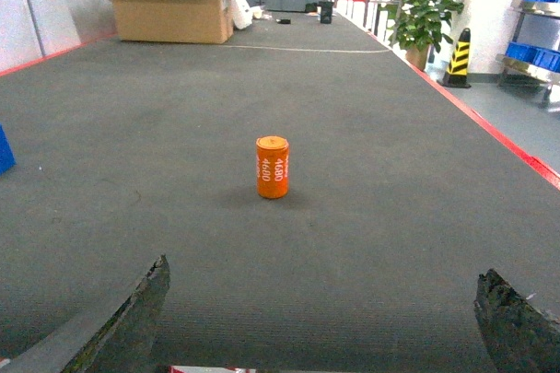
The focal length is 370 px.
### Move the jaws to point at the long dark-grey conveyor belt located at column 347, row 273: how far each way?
Slide 0.059 m right and 0.227 m down.

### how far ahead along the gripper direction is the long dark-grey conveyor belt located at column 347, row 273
The long dark-grey conveyor belt located at column 347, row 273 is 0.222 m ahead.

